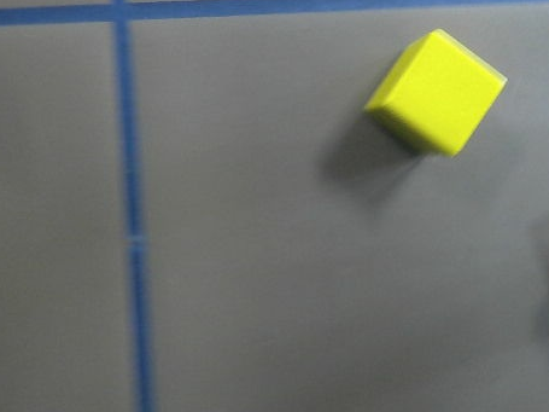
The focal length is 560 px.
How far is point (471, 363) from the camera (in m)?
0.366
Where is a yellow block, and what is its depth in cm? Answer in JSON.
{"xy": [434, 97], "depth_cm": 30.1}
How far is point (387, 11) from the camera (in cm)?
34.5
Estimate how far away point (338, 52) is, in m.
0.343
